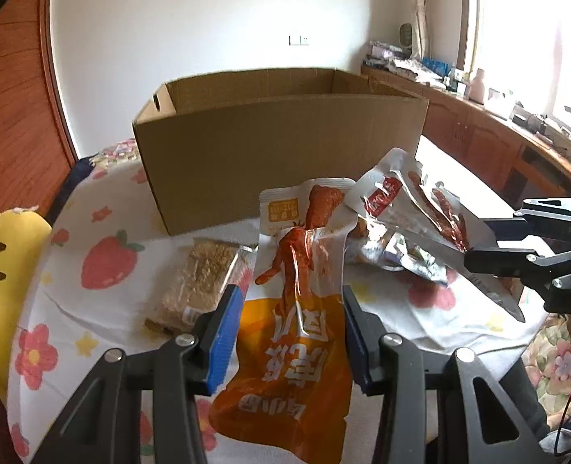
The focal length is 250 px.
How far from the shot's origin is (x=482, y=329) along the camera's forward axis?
0.519ft

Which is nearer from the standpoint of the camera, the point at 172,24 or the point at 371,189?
the point at 371,189

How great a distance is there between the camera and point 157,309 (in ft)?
0.541

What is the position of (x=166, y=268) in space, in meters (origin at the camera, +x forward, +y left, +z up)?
(0.215, 0.111, -0.034)

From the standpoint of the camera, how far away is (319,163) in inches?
9.95

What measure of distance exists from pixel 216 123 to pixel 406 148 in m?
0.225

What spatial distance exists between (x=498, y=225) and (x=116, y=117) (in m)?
2.192

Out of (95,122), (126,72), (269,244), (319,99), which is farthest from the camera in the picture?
(95,122)

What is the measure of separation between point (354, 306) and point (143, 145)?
0.636ft

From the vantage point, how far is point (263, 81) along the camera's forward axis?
372 millimetres

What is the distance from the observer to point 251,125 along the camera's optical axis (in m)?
0.199

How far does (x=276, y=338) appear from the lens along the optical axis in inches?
3.94

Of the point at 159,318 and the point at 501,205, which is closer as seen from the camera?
the point at 159,318

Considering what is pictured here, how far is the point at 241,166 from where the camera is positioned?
0.225 meters

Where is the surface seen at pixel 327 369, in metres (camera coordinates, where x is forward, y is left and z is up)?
(0.085, -0.016, -0.052)

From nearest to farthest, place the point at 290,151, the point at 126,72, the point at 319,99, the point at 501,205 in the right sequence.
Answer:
the point at 319,99 → the point at 290,151 → the point at 501,205 → the point at 126,72

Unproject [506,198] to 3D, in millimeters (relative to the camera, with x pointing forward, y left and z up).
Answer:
(963, -1192, 173)

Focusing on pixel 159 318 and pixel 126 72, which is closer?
pixel 159 318

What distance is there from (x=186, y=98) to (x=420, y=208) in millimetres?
380

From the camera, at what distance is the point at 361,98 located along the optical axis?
0.212 meters

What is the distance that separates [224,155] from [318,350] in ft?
0.584

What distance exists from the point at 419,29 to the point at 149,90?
2102mm

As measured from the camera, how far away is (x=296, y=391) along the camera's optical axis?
8.0 centimetres
